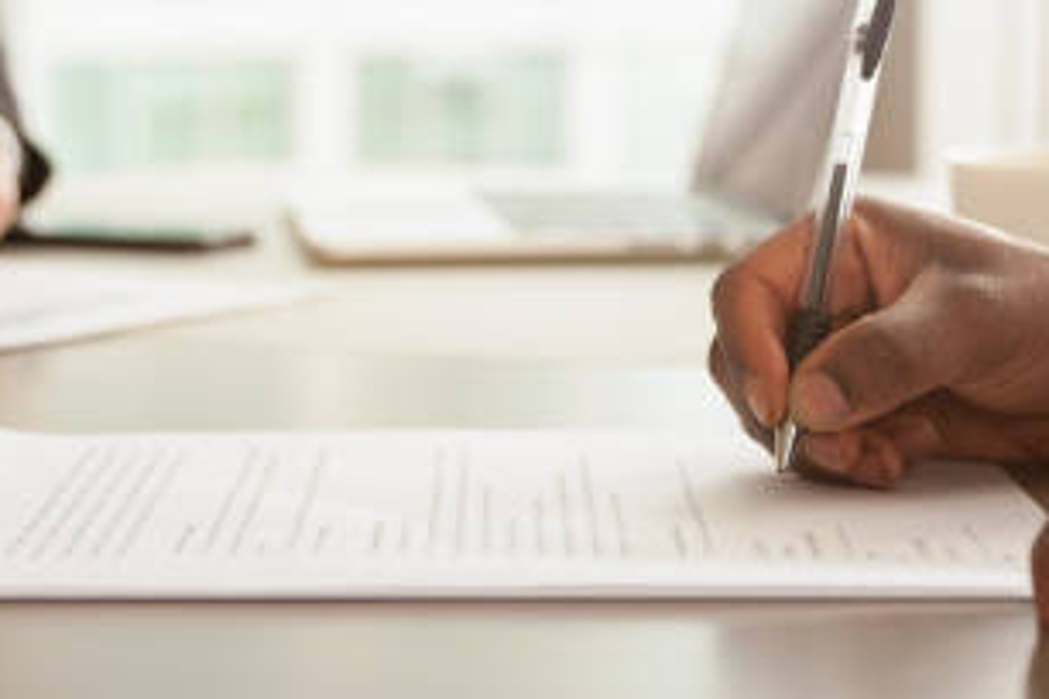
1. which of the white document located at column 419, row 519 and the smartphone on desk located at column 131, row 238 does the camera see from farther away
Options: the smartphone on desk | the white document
the smartphone on desk
